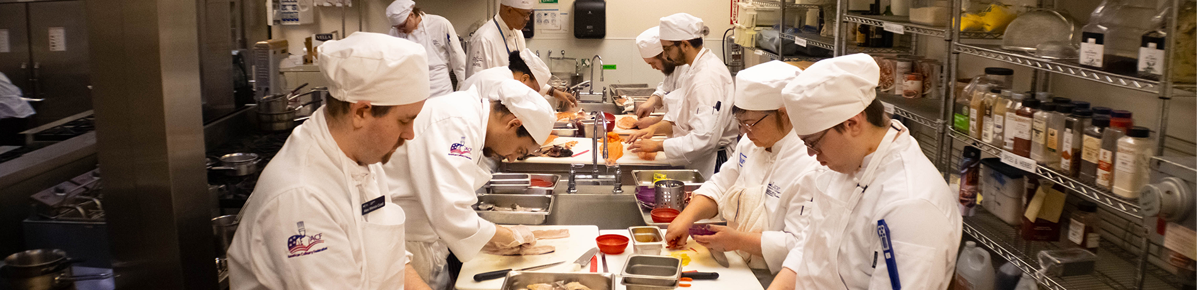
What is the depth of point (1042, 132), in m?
2.50
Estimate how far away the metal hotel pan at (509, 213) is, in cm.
340.8
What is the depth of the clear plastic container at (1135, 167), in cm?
210.0
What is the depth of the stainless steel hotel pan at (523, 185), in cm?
377.1
